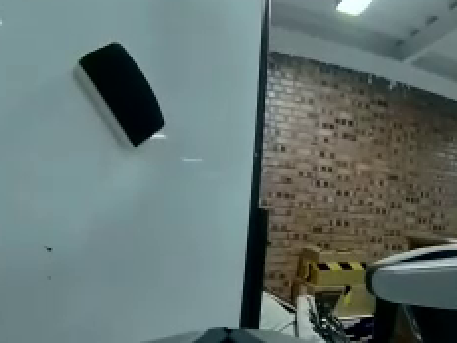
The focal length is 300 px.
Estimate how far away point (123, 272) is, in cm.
34.5
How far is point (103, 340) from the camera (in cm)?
32.3
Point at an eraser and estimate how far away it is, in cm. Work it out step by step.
Pixel: (119, 92)
Endpoints: (95, 51), (149, 138)
Apparent size = sqrt((149 - 95)**2 + (138 - 51)**2) = 102 px
Physical size ~ 11.3 cm
Depth = focal length * physical size / apparent size = 300 * 11.3 / 102 = 33.2 cm
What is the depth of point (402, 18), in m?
2.234
